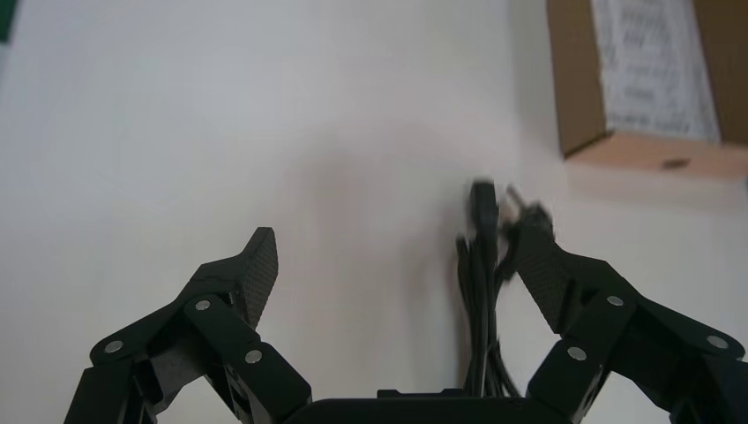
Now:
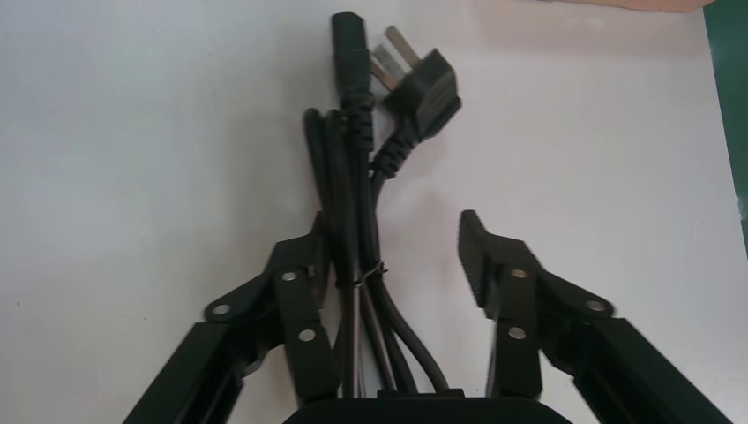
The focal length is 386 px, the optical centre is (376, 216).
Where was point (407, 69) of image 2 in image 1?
[518, 211]
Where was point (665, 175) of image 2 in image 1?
[706, 303]
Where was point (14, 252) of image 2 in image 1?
[292, 303]
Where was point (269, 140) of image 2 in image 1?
[429, 251]
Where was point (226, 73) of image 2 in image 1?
[408, 209]
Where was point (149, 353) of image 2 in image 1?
[351, 377]
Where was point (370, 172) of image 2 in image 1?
[493, 280]
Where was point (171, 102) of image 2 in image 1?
[378, 224]
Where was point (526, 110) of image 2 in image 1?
[594, 246]
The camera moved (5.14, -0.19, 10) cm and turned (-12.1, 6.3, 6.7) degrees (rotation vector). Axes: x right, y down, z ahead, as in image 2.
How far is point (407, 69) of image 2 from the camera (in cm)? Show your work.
Same point in image 1: (518, 211)
Lens distortion: small
Without the rotation = (518, 211) rotated by (12.1, -6.3, -6.7) degrees = (469, 115)
Shift in x = 469 - 407 = 62 px
Pixels from centre = 469 - 376 = 93 px
Depth = (focal length × move right - pixels from centre × move ahead) / shift = (386 × 5.14 - 93 × 10) / 62 = (1984.04 - 930) / 62 = 1054.04 / 62 = 17.0 cm
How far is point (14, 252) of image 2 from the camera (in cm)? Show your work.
Same point in image 1: (292, 303)
Lens distortion: small
Without the rotation = (292, 303) rotated by (12.1, -6.3, -6.7) degrees = (255, 233)
Shift in x = 255 - 14 = 241 px
Pixels from centre = 255 - 376 = -121 px
Depth = (focal length × move right - pixels from centre × move ahead) / shift = (386 × 5.14 - (-121) × 10) / 241 = (1984.04 - (-1210)) / 241 = 3194.04 / 241 = 13.3 cm
